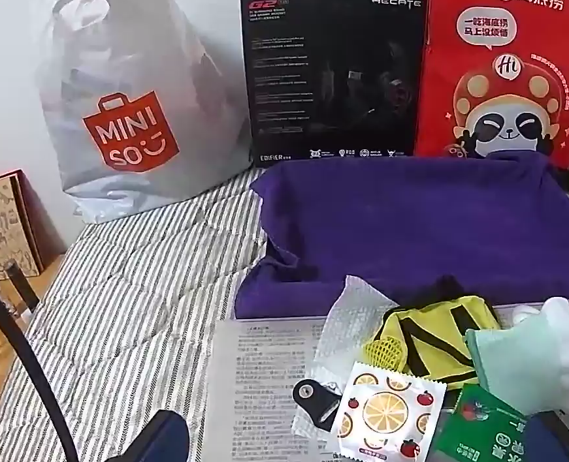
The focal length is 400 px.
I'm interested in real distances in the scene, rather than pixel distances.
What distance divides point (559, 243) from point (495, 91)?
0.200 metres

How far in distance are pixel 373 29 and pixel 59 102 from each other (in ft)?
1.152

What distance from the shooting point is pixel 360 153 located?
51.1 cm

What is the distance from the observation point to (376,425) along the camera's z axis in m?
0.221

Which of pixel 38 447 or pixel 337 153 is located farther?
pixel 337 153

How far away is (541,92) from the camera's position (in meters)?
0.405

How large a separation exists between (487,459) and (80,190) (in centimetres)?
51.7

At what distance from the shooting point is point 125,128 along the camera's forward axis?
1.294ft

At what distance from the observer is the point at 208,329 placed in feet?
1.073

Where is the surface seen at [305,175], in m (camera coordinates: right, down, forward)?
(0.023, -0.063, 0.458)

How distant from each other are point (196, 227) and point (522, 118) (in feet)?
1.368

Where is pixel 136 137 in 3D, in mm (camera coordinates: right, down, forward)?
(-160, -104, 405)

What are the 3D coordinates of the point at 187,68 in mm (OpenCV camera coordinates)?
(-108, -175, 398)

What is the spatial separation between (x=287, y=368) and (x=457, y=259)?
0.191m

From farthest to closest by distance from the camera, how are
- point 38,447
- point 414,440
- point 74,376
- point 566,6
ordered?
point 566,6 > point 74,376 > point 38,447 > point 414,440

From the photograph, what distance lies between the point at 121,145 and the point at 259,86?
0.576ft

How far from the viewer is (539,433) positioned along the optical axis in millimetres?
81

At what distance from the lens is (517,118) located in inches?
16.93

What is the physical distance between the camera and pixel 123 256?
426mm

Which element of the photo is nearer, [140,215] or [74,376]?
[74,376]

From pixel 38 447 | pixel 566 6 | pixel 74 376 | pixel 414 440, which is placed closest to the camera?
pixel 414 440

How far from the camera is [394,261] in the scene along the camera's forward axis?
0.359 m

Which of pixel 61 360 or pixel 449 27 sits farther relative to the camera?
pixel 449 27
